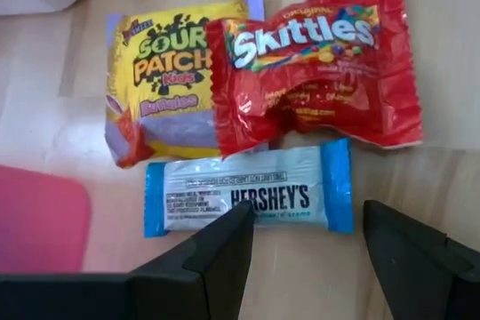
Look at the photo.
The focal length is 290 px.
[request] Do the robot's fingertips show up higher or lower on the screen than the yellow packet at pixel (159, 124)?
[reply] Lower
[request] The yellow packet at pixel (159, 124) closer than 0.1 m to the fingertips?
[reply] Yep
